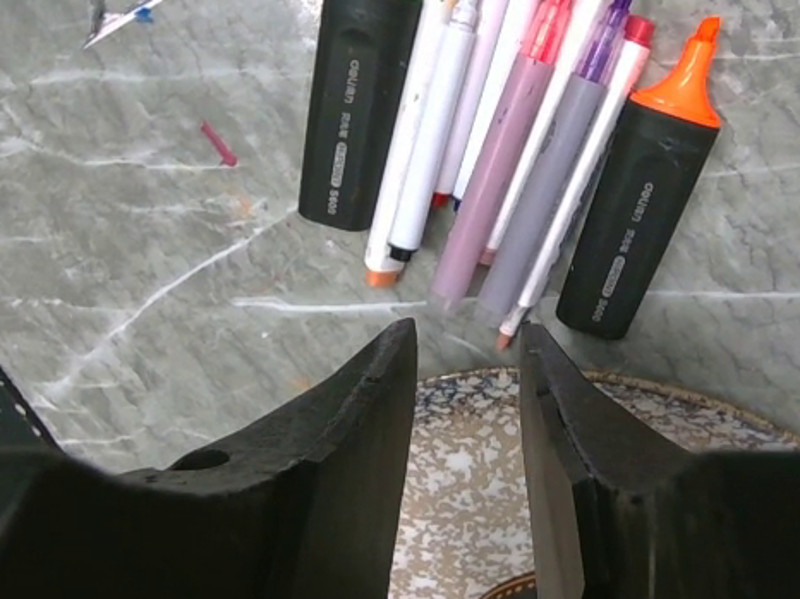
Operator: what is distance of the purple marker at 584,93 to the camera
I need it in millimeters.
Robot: It's about 185 millimeters away.
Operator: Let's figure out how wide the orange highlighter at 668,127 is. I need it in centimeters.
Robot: Something like 3 centimeters.
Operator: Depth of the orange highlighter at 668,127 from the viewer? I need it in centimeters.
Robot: 19 centimeters, roughly.
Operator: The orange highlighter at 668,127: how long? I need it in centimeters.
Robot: My estimate is 10 centimeters.
